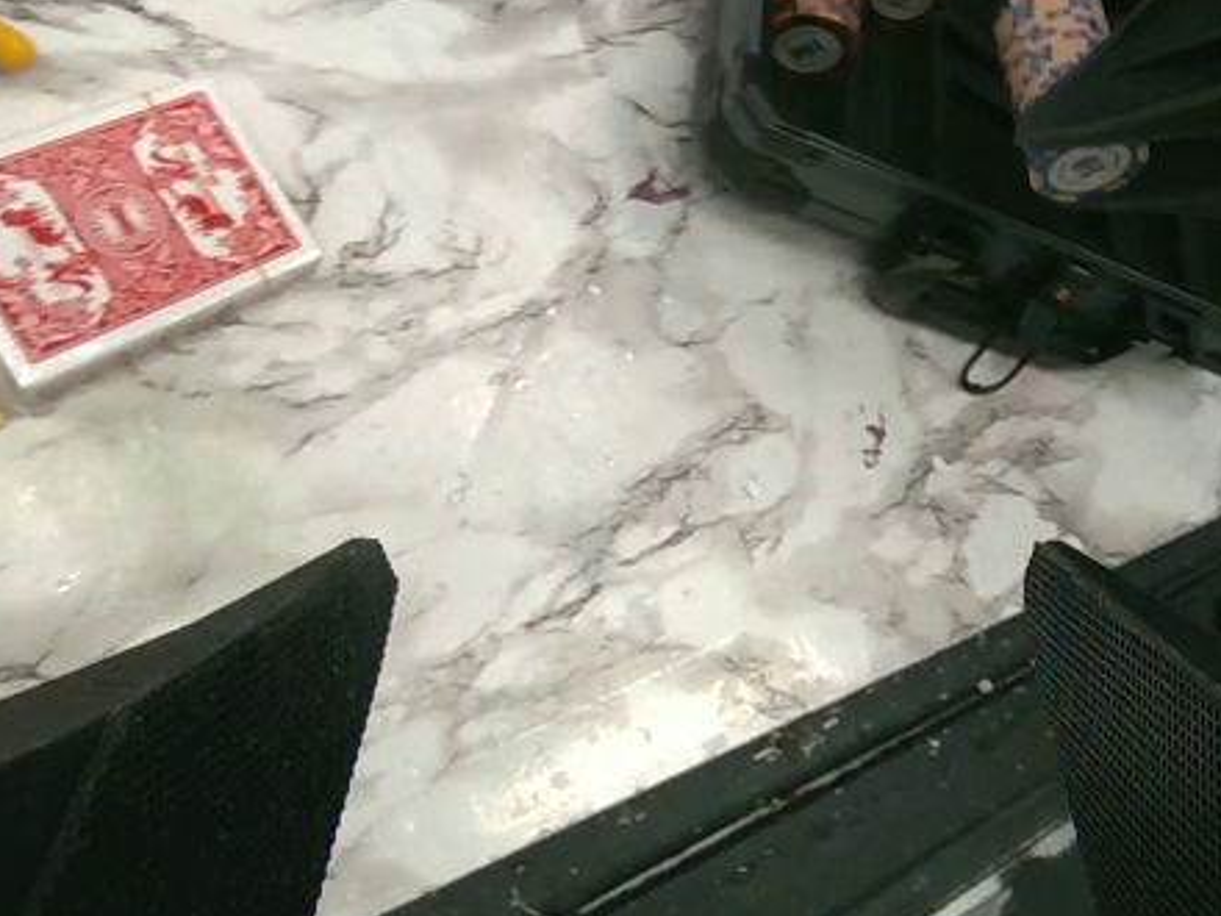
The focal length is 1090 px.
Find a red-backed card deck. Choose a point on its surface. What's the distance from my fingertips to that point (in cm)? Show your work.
Where the fingertips would meet: pixel (706, 565), depth ≈ 14.9 cm
Red-backed card deck: pixel (95, 234), depth ≈ 30.5 cm
Forward = object depth − fingertip depth = 30.5 − 14.9 = 15.6 cm
Right of the fingertips ≈ -18.0 cm
Down from the fingertips ≈ -7.3 cm
Distance = √(forward² + right² + down²) = √(15.6² + (-18.0)² + (-7.3)²) = 24.9 cm
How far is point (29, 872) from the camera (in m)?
0.075
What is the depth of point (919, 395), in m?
0.470
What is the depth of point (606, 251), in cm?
40.7
